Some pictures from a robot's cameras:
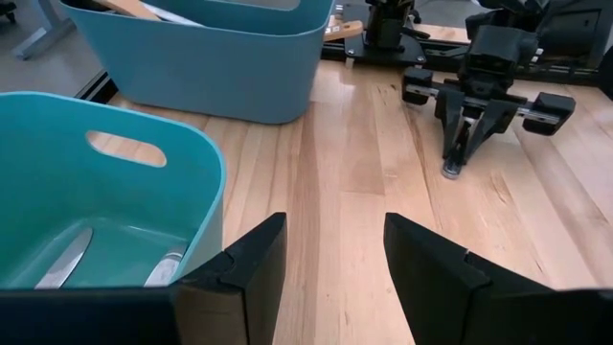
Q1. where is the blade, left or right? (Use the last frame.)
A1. left

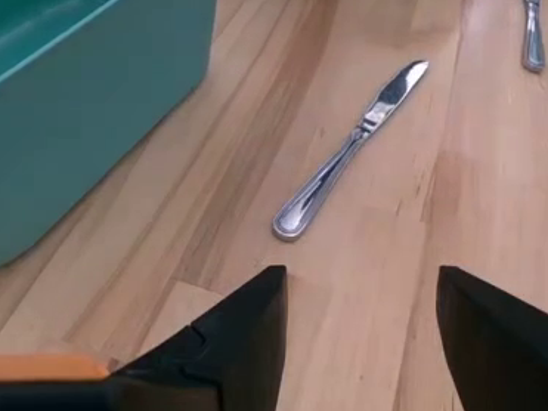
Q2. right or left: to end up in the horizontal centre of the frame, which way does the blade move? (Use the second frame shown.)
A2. left

